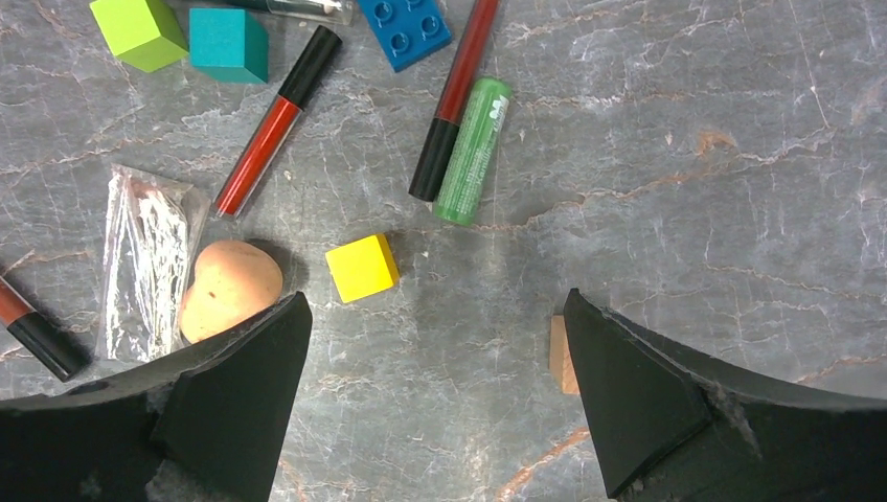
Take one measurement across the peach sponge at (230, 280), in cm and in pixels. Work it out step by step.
Physical size ≈ 4.5 cm
Edge pixels: (181, 308), (271, 258)
Apparent size = √((271 − 181)² + (308 − 258)²) = 103 px
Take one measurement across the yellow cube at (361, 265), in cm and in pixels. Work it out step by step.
Physical size ≈ 2.5 cm
Edge pixels: (353, 242), (372, 294)
Apparent size = √((372 − 353)² + (294 − 242)²) = 55 px
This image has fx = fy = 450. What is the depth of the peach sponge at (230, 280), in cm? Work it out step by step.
Distance from the camera = focal length × physical size ÷ apparent size = 450 × 4.5 ÷ 103 = 19.7 cm
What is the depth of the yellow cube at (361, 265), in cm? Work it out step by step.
Distance from the camera = focal length × physical size ÷ apparent size = 450 × 2.5 ÷ 55 = 20.5 cm
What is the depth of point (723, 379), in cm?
7.9
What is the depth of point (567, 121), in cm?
22.3
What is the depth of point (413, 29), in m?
0.211
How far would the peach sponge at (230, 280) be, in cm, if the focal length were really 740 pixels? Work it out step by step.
Distance from the camera = focal length × physical size ÷ apparent size = 740 × 4.5 ÷ 103 = 32.3 cm
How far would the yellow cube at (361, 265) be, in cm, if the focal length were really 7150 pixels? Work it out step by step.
Distance from the camera = focal length × physical size ÷ apparent size = 7150 × 2.5 ÷ 55 = 325.0 cm
